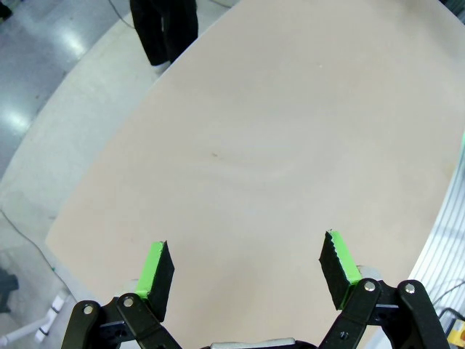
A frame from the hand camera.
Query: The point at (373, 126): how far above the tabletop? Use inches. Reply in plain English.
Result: It's 0.0 inches up.
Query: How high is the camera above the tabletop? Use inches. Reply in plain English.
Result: The camera is at 16.7 inches.
